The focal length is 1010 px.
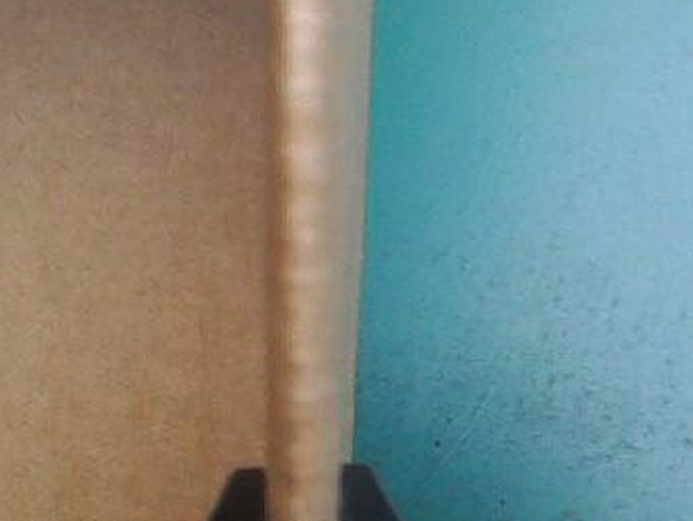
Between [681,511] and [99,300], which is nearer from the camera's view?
[99,300]

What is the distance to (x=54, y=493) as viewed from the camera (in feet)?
0.602

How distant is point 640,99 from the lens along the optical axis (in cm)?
40.5

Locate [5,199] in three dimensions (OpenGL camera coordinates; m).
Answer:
(-0.060, 0.011, -0.175)

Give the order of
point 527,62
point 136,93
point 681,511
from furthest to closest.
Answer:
point 527,62 → point 681,511 → point 136,93

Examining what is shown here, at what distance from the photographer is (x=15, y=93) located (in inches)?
6.79

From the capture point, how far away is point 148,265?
174 mm

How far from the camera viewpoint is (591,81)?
16.27 inches

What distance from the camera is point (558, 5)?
0.429 meters

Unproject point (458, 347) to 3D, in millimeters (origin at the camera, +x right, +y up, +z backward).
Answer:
(42, -33, -388)

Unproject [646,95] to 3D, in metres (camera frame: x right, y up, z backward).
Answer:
(0.117, 0.064, -0.405)

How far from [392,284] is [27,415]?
0.236 metres

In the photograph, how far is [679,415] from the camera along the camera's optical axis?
0.360 m

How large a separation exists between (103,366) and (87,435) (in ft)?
0.045

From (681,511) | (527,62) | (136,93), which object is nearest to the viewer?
(136,93)

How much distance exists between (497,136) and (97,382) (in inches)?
10.57

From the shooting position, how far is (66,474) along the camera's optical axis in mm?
183

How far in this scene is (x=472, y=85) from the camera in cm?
42.6

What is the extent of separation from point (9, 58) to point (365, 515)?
0.109 m

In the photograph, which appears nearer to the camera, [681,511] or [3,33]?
[3,33]

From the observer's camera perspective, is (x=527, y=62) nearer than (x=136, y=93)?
No

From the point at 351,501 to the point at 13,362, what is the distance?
0.097 metres
